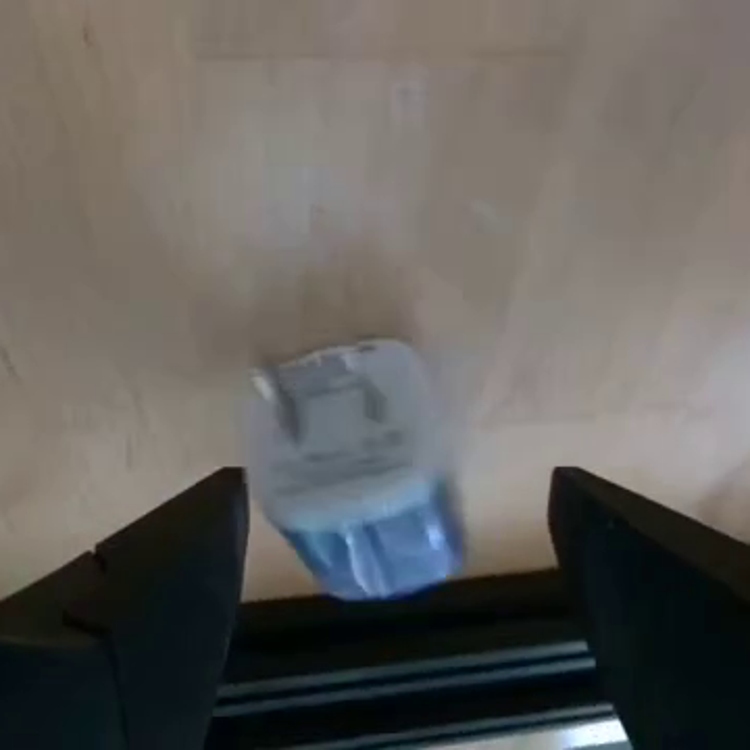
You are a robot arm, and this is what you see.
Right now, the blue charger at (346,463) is 10 millimeters from the gripper tips.
